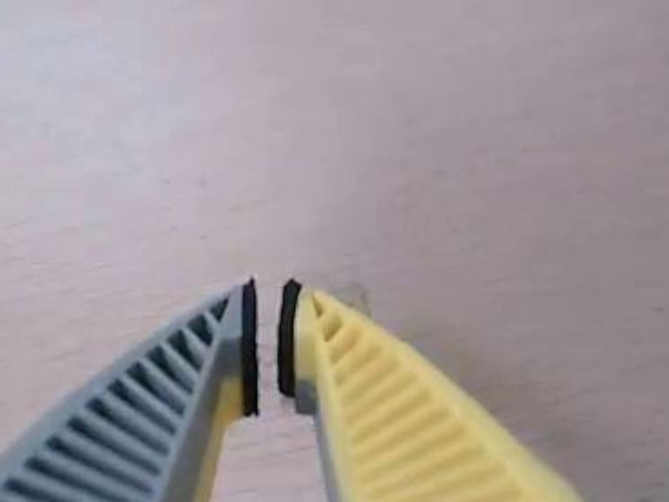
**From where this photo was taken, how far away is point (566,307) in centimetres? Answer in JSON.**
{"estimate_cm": 13.7}

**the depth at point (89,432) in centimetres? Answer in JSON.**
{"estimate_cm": 9.4}

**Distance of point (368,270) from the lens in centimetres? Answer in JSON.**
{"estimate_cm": 14.2}

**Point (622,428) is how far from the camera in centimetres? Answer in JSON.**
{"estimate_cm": 13.5}

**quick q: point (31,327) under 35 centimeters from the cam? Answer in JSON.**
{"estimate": true}

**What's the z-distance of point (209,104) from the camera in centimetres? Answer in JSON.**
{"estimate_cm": 15.0}

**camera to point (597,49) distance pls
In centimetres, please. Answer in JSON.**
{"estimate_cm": 14.0}

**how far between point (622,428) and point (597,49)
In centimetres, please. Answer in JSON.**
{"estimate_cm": 6.2}

